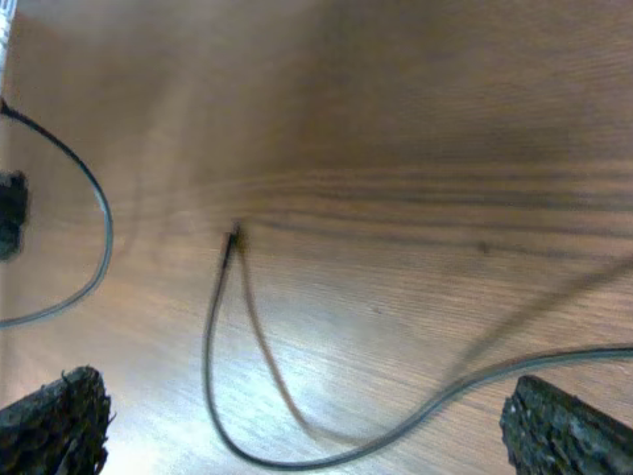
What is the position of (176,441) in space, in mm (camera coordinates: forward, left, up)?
(351, 116, -169)

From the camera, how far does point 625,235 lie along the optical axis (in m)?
0.151

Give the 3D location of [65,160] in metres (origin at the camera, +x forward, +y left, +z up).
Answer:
(0.561, 0.334, 0.103)

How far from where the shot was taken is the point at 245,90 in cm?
30.2

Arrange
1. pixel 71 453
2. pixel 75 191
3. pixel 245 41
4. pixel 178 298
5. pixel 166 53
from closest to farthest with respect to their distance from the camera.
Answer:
1. pixel 71 453
2. pixel 245 41
3. pixel 178 298
4. pixel 166 53
5. pixel 75 191

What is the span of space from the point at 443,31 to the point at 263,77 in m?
0.131

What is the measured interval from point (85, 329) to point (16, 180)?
0.271 m

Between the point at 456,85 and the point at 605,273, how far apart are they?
101mm

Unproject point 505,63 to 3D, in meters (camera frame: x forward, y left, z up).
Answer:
(0.181, -0.080, 0.074)

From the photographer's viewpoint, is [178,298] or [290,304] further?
[178,298]

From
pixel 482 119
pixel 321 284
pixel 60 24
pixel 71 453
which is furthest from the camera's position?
pixel 60 24

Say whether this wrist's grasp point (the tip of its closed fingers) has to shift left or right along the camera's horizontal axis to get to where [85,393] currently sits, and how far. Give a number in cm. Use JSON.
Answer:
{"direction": "left", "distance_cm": 4.6}

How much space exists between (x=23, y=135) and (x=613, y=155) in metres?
0.838

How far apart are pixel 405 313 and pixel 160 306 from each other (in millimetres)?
246

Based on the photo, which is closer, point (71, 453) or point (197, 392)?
point (71, 453)

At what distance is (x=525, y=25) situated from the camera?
0.176 m

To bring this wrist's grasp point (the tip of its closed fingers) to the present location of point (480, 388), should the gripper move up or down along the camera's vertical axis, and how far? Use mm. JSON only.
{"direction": "down", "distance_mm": 30}

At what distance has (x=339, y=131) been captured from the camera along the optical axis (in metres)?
0.242

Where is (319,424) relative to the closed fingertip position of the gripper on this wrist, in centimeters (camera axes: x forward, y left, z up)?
(15.1, -0.3, -7.3)

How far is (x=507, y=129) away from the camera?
0.180 meters

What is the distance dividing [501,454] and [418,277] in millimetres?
81

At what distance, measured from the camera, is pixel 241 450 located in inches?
11.53

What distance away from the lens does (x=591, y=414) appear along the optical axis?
0.074 meters

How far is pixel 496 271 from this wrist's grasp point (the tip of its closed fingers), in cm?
11.7

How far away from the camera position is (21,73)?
735 mm

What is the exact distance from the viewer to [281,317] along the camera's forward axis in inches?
10.62

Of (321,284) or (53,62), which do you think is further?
(53,62)
